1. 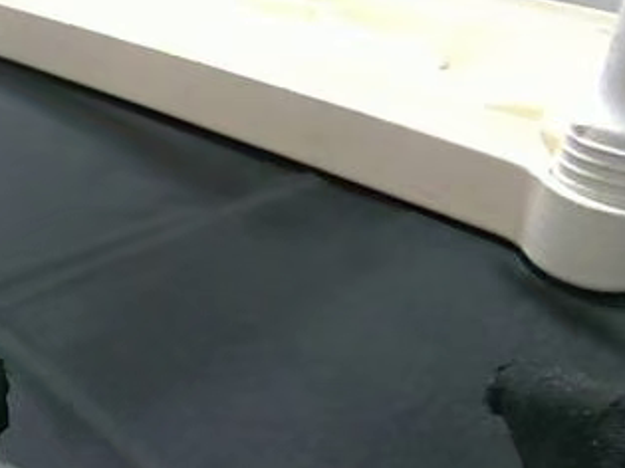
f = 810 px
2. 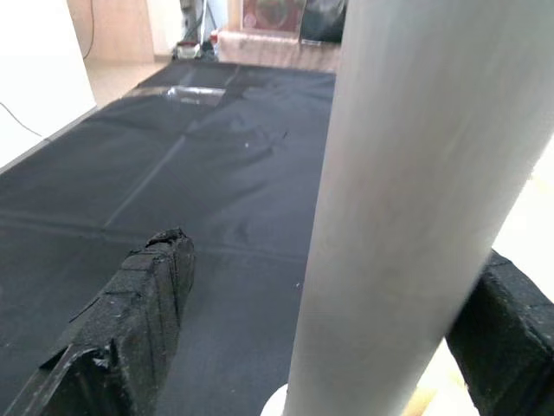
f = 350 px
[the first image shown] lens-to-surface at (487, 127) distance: 376 mm.
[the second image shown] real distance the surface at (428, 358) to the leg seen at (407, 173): 49 mm.
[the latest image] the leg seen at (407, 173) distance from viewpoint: 56 mm.
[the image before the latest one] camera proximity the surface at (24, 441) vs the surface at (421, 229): The surface at (24, 441).
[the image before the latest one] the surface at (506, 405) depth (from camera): 105 mm.
